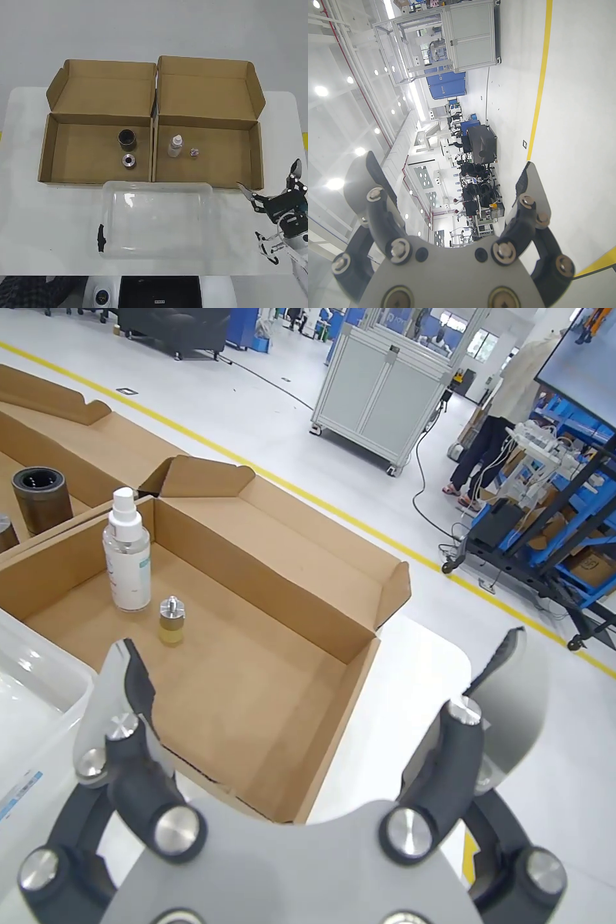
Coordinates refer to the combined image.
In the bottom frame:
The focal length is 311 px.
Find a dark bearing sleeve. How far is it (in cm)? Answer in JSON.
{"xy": [40, 500], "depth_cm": 32.4}
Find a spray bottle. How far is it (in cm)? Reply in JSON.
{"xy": [127, 562], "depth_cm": 29.5}
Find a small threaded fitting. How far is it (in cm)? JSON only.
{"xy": [168, 623], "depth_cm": 31.7}
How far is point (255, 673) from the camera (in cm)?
35.8
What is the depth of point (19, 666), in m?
0.258
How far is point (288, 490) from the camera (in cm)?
189.4
